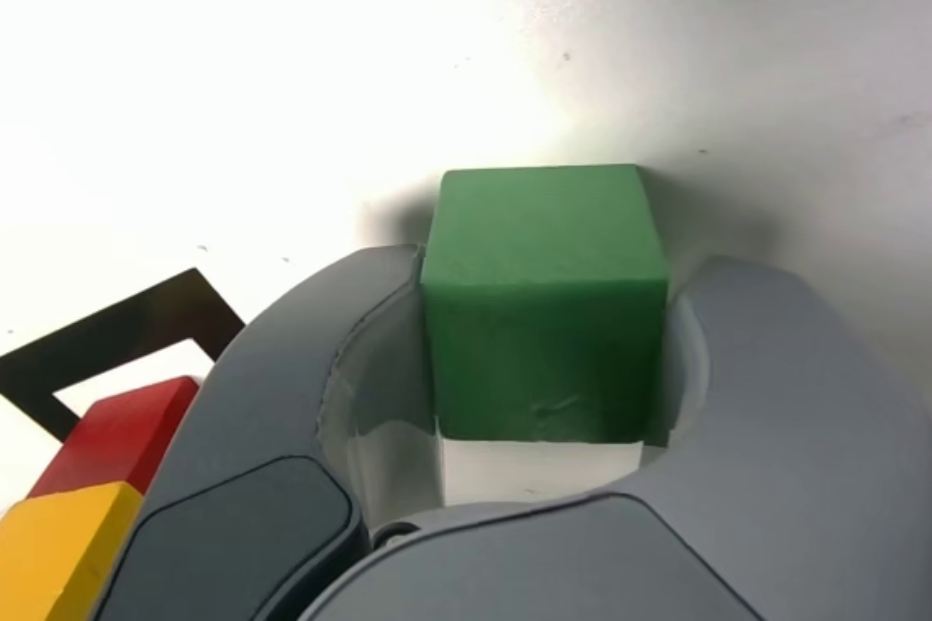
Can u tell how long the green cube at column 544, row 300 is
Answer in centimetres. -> I make the green cube at column 544, row 300 about 5.3 cm.
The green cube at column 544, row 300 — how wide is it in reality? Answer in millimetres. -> The green cube at column 544, row 300: about 38 mm.
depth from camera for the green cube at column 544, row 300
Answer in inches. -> Looks like 3.9 in.
